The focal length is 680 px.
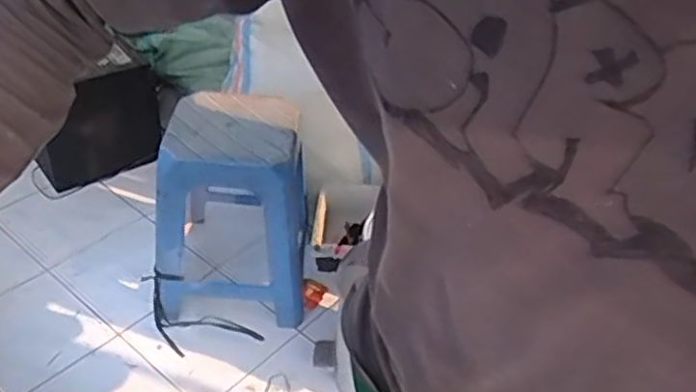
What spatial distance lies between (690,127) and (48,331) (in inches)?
63.02

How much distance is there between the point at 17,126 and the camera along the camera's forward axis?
14.67 inches

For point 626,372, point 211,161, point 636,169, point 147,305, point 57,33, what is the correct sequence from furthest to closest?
point 147,305, point 211,161, point 57,33, point 626,372, point 636,169

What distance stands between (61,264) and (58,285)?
7.0 centimetres

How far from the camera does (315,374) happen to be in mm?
1511

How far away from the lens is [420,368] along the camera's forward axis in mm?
420

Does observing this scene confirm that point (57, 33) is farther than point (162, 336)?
No

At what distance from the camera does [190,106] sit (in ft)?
5.01

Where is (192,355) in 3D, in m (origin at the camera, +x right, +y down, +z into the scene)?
(-0.357, 0.365, 1.559)

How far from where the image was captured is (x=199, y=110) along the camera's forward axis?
1.52 m

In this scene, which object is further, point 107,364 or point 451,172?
point 107,364

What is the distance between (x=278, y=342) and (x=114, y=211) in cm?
63.7

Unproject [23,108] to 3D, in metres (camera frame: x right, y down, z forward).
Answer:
(-0.178, -0.048, 0.373)

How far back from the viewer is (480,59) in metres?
0.26

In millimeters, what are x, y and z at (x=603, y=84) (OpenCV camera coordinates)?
(89, -39, 236)

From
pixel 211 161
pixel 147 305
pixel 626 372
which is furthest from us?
pixel 147 305

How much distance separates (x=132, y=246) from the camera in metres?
1.83

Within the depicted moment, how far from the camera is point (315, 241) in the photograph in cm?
162.9

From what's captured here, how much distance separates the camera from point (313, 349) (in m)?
1.56

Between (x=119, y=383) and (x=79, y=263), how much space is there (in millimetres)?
401

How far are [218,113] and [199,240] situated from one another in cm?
49.7

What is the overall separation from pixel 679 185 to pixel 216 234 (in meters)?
1.73

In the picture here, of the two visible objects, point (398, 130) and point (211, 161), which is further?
point (211, 161)
